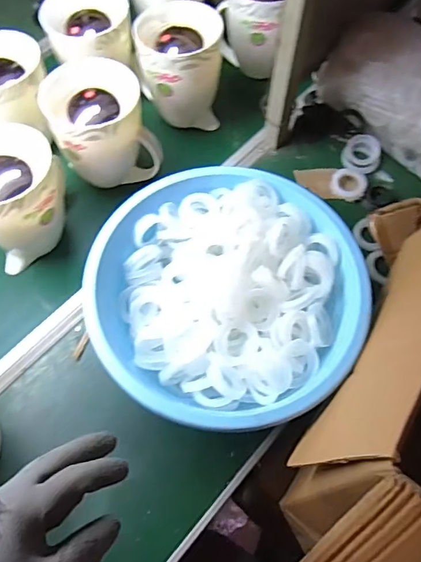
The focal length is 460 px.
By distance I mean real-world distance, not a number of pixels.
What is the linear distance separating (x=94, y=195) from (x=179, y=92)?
0.248m

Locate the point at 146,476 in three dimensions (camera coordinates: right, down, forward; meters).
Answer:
(-0.087, 0.265, 0.634)

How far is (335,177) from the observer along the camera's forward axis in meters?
0.837

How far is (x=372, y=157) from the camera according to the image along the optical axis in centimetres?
87.6

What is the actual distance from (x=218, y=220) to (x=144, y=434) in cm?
32.6

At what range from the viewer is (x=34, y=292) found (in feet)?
2.941

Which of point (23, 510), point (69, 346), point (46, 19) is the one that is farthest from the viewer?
point (46, 19)

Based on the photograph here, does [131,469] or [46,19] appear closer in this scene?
[131,469]

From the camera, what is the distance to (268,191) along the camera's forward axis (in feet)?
2.246

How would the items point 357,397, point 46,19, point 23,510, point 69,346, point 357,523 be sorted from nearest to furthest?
1. point 23,510
2. point 357,523
3. point 357,397
4. point 69,346
5. point 46,19

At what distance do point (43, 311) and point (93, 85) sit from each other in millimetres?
428

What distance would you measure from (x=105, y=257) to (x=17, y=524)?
1.238 ft

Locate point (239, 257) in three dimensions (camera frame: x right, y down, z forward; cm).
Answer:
(4.3, -3.4, 67.2)

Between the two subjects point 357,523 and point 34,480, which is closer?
point 34,480

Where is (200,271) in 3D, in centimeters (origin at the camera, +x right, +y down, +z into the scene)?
(-1.5, -1.5, 68.5)

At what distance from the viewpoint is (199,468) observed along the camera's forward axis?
0.643 m

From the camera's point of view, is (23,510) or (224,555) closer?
(23,510)

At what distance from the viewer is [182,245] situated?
0.694 m

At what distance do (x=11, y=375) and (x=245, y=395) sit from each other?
0.357 metres

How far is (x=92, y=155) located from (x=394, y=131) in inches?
21.49

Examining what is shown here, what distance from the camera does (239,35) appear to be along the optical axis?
2.930ft

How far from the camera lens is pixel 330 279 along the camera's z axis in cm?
64.2

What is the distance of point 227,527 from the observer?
1278 millimetres
